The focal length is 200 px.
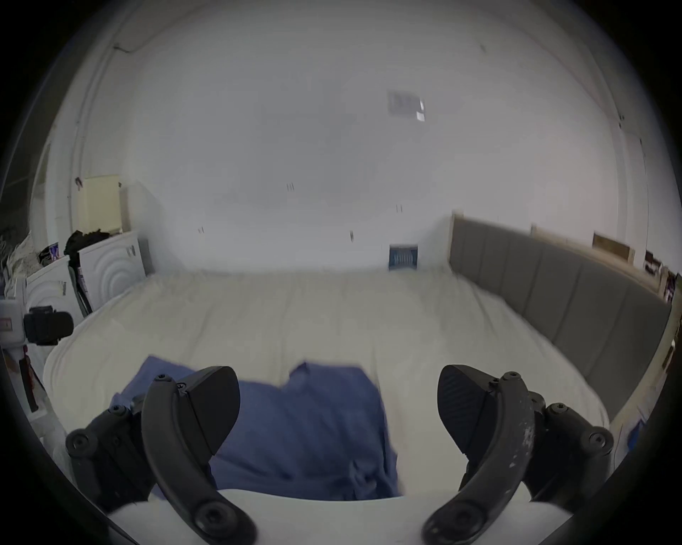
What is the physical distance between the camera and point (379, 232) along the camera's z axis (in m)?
1.136

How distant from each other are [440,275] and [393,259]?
0.315 metres

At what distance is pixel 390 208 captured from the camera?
109.0 cm

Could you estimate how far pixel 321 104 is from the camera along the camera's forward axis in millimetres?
875

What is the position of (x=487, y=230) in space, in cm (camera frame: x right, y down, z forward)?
(63.1, -18.3, 71.5)

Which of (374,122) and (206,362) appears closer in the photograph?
(206,362)

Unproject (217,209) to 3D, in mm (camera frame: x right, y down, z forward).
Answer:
(-771, -398, 1070)

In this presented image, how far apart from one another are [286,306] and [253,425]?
46.9 cm

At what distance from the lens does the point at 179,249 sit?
1148 mm

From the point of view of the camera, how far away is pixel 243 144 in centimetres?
94.3

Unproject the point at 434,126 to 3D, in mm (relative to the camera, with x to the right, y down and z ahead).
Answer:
(557, -873, 908)

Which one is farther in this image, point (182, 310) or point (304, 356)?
point (182, 310)

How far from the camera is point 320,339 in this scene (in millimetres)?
548

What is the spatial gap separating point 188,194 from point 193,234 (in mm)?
280

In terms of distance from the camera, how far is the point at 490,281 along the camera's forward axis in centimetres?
68.7

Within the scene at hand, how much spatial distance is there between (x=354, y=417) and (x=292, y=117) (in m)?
1.323

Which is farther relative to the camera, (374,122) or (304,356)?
(374,122)

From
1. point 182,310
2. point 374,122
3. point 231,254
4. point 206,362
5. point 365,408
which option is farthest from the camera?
point 231,254

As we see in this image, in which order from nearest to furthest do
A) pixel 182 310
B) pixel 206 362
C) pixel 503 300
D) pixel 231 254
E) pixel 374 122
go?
1. pixel 206 362
2. pixel 503 300
3. pixel 182 310
4. pixel 374 122
5. pixel 231 254

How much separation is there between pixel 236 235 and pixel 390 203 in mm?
943

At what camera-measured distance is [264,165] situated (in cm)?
99.6

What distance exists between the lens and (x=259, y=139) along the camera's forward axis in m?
0.938

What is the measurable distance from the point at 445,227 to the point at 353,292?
75.1 cm
